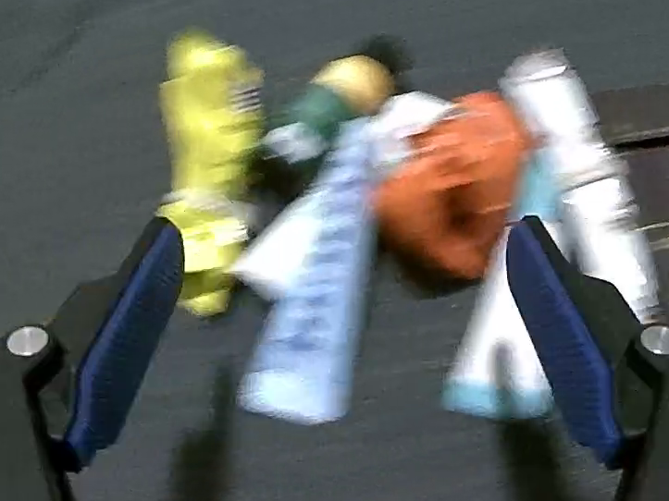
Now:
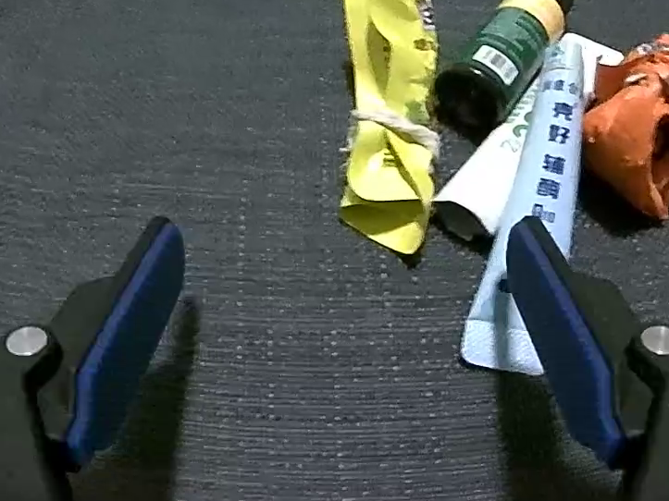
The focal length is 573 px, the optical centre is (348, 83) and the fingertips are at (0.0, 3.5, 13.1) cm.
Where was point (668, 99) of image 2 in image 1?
[453, 169]
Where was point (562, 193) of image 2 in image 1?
[351, 259]
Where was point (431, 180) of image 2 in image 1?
[242, 249]
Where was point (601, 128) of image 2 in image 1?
[391, 199]
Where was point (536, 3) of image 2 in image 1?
[354, 73]
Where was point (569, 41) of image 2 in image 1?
[397, 103]
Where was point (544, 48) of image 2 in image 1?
[351, 120]
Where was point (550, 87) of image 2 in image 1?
[345, 159]
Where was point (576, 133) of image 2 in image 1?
[367, 203]
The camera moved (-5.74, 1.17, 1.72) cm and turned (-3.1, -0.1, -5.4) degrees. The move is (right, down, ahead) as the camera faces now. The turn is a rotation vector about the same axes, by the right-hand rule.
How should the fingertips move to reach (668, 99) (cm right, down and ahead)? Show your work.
Same point in image 1: (453, 169)
Lens distortion: too large to triangulate
Depth by eye ~ 13.0 cm
Right of the camera ~ 8.2 cm
Down from the camera ~ 0.4 cm
From the fingertips = (right, down, depth) - fingertips = (8.2, 0.4, 13.0) - (0.0, 3.5, 13.1) = (8.2, -3.1, -0.1) cm
Between the fingers? no
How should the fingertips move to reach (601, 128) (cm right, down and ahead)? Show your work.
Same point in image 1: (391, 199)
Lens distortion: too large to triangulate
Depth by eye ~ 13.5 cm
Right of the camera ~ 6.4 cm
Down from the camera ~ 1.1 cm
From the fingertips = (right, down, depth) - fingertips = (6.4, 1.1, 13.5) - (0.0, 3.5, 13.1) = (6.4, -2.4, 0.4) cm
Between the fingers? no
